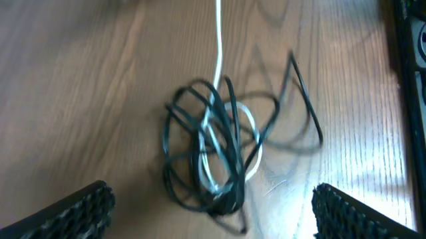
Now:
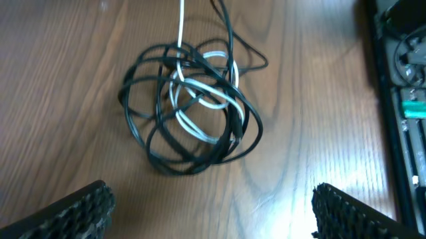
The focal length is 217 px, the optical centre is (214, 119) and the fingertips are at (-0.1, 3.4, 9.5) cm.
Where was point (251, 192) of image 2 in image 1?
[265, 174]
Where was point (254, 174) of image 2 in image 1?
[268, 158]
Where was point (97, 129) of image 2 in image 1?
[121, 116]
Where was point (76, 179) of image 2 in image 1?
[105, 159]
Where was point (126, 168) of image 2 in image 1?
[147, 149]
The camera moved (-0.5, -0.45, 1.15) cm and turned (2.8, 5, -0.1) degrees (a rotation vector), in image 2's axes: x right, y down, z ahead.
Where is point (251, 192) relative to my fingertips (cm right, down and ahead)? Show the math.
Same point in image 1: (265, 174)
Lens distortion: small
Corrected for the turn = (265, 174) rotated by (-2.8, -5, 0.1) degrees = (246, 185)
Parallax in y = 185 - 192 = -7 px, too small to triangulate
Estimated depth ≈ 26.3 cm
Right of the camera = (x - centre x) × depth / focal length = (251 - 214) × 26.3 / 217 = 4.5 cm
Down from the camera = (y - centre y) × depth / focal length = (192 - 119) × 26.3 / 217 = 8.8 cm
Offset = (right, down, depth) - fingertips = (4.5, 8.8, 26.3) - (-0.1, 3.4, 9.5) = (4.6, 5.4, 16.8) cm
Between the fingers? no
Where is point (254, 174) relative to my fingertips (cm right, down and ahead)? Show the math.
Same point in image 1: (268, 158)
Lens distortion: small
Corrected for the turn = (268, 158) rotated by (-2.8, -5, 0.1) degrees = (249, 168)
Parallax in y = 168 - 174 = -6 px, too small to triangulate
Estimated depth ≈ 27.0 cm
Right of the camera = (x - centre x) × depth / focal length = (254 - 214) × 27.0 / 217 = 5.0 cm
Down from the camera = (y - centre y) × depth / focal length = (174 - 119) × 27.0 / 217 = 6.8 cm
Offset = (right, down, depth) - fingertips = (5.0, 6.8, 27.0) - (-0.1, 3.4, 9.5) = (5.1, 3.4, 17.5) cm
Between the fingers? no
